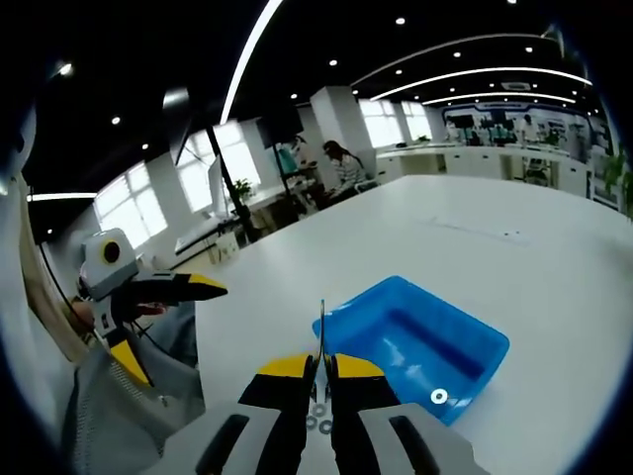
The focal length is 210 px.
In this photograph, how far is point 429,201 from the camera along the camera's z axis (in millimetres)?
601

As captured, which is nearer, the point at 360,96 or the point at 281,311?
the point at 281,311

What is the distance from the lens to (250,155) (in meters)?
3.95

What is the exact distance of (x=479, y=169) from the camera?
1.78 metres

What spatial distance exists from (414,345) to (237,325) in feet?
0.94

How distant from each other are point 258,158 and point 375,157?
2.88 m

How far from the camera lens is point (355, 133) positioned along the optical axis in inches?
145.66

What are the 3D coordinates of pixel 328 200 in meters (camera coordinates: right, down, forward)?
(0.105, -0.583, 2.282)

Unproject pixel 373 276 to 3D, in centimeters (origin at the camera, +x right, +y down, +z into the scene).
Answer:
(9.4, 4.2, 35.3)

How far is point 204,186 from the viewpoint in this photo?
3.60 m

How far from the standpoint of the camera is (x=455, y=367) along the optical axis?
0.16m

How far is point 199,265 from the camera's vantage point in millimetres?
3213

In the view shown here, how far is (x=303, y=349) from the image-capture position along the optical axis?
0.25 meters

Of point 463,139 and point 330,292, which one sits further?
point 463,139

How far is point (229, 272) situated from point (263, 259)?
0.359 ft

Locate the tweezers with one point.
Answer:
[322, 327]

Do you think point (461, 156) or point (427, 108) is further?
point (427, 108)

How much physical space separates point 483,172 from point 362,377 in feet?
8.92
